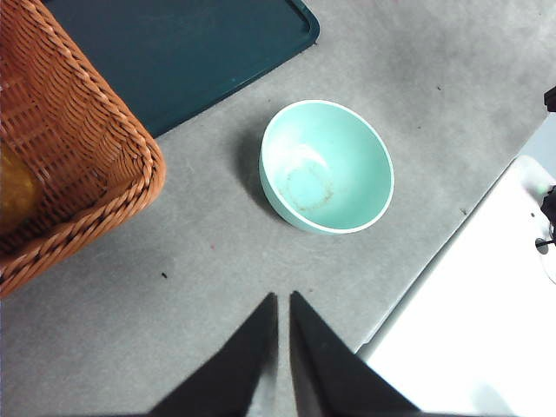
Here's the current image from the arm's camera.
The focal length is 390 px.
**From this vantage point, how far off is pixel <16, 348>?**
Maybe 258 mm.

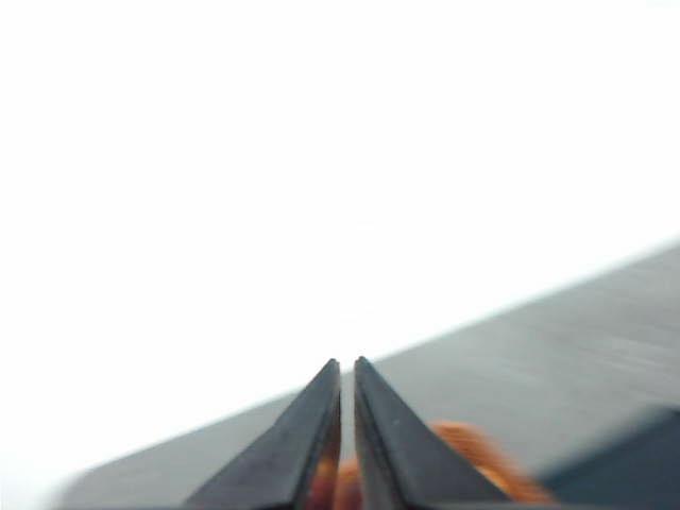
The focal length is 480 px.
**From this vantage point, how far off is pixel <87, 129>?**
Maybe 622 mm.

